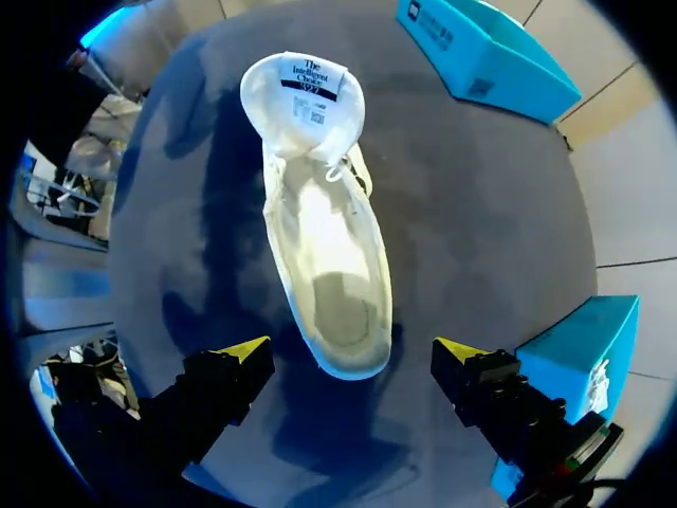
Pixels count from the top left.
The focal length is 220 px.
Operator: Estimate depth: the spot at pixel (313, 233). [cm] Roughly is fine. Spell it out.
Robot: Twenty-two centimetres.
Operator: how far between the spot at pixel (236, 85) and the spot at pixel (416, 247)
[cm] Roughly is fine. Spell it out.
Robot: Thirty-nine centimetres.
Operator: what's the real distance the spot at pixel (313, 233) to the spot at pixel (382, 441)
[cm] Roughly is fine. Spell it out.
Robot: Twenty-eight centimetres.
